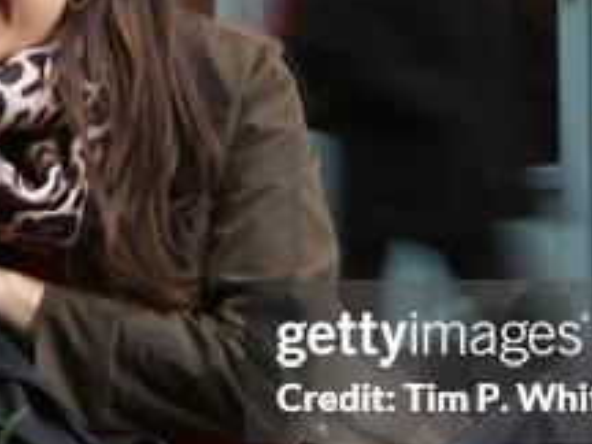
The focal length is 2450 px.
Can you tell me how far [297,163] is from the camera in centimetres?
315

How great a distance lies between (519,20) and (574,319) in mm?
4869

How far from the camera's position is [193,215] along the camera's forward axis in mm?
3094

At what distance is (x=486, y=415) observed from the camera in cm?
277

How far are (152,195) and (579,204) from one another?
4772mm

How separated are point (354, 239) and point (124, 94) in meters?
2.26

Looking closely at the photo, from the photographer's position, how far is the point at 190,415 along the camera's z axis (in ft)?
9.92

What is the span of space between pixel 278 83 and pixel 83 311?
431mm

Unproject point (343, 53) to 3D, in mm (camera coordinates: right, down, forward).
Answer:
(103, -363, 5291)

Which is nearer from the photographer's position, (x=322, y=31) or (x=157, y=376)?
(x=157, y=376)

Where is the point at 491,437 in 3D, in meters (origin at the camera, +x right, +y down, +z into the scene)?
(0.22, 0.24, 2.74)

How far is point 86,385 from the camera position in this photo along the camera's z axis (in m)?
2.97

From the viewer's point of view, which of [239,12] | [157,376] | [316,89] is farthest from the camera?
[239,12]

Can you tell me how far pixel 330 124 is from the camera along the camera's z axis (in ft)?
17.2

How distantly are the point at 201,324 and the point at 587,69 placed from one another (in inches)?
190

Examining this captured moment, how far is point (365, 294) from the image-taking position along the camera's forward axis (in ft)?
10.9

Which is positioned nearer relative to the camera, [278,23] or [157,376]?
[157,376]

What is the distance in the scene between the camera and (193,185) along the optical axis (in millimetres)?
3101

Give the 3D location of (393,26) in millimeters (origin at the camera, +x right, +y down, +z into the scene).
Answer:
(206, -415, 5220)

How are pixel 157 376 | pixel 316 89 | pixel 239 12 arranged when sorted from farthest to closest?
pixel 239 12 → pixel 316 89 → pixel 157 376

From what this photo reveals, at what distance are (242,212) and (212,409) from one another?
26 centimetres

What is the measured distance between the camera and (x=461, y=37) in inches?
206
